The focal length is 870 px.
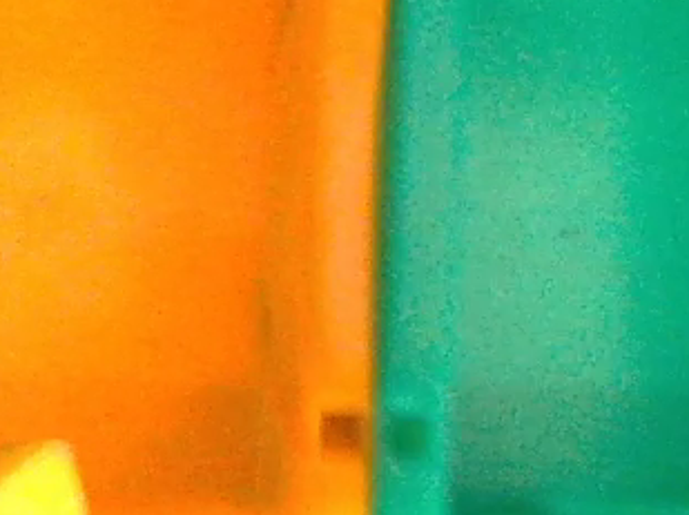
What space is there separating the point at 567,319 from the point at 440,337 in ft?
0.300

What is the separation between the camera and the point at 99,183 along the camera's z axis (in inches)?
7.64

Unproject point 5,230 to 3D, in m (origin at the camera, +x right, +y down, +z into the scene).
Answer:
(-0.071, -0.006, 0.191)

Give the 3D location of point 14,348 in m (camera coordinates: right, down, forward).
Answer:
(-0.068, 0.019, 0.192)

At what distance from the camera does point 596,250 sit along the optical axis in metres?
0.210

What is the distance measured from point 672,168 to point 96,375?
145mm

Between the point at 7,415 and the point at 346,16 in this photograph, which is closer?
the point at 346,16

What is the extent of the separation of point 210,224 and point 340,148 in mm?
77

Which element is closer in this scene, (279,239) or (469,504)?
(279,239)

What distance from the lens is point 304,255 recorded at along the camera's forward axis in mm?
132

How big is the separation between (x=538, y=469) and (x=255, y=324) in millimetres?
75

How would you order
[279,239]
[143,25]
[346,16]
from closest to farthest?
[346,16] < [279,239] < [143,25]

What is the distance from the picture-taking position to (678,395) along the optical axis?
213 millimetres

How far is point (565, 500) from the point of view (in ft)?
0.680

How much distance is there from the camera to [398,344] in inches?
4.98

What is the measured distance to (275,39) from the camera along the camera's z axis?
0.199 meters

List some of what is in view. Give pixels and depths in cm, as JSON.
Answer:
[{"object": "green bin", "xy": [623, 195], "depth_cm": 21.1}, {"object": "yellow bin", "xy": [43, 150], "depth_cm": 19.2}]

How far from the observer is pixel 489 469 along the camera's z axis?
206 mm
